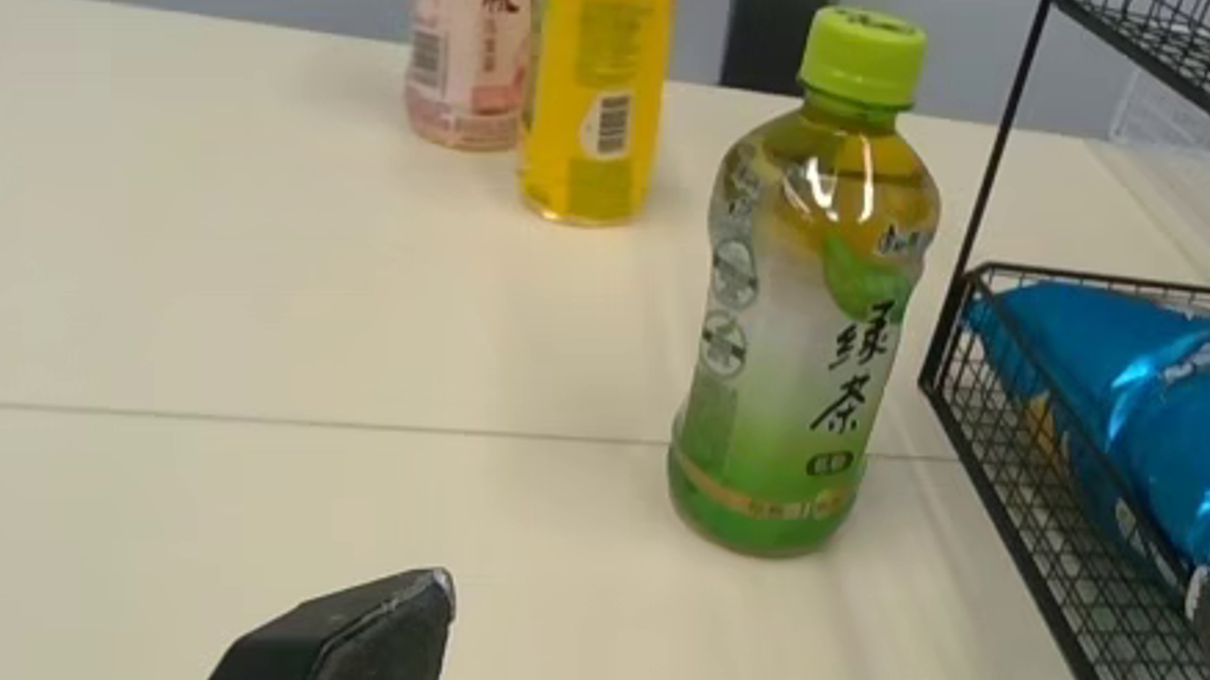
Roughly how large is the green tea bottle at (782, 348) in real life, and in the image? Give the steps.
Physical size ≈ 15.3 cm
Edge pixels: (724, 542), (883, 15)
Apparent size = √((883 - 724)² + (542 - 15)²) = 550 px
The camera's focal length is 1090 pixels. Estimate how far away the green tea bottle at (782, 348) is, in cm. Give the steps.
Depth = focal length × physical size / apparent size = 1090 × 15.3 / 550 = 30.3 cm
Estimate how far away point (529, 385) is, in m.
0.390
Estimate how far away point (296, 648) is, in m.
0.076
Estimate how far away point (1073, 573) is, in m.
0.361
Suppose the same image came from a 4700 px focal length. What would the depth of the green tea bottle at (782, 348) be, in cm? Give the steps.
Depth = focal length × physical size / apparent size = 4700 × 15.3 / 550 = 130.7 cm
